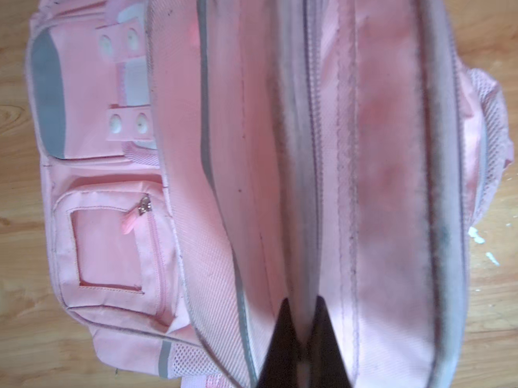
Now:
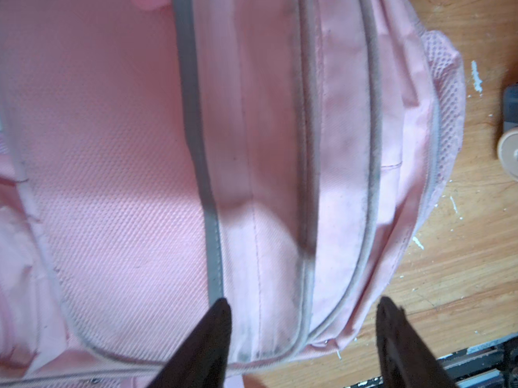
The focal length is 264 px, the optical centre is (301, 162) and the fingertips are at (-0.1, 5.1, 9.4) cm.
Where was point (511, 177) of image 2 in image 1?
out of view
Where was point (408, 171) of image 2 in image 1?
[466, 170]
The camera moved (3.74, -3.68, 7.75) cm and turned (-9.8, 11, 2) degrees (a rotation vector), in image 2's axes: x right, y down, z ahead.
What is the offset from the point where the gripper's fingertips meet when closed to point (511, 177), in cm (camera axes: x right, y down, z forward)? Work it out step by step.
In image 1: out of view, so can't triangulate
Depth by eye ≈ 24.9 cm
Right of the camera = (x − centre x) × depth ÷ focal length = (511 − 301) × 24.9 ÷ 264 = 19.8 cm
Down from the camera = (y − centre y) × depth ÷ focal length = (177 − 162) × 24.9 ÷ 264 = 1.4 cm
From the fingertips = (right, down, depth) − fingertips = (19.8, 1.4, 24.9) − (-0.1, 5.1, 9.4) = (19.9, -3.7, 15.5) cm
If I closed now, would that point be between the fingertips? no
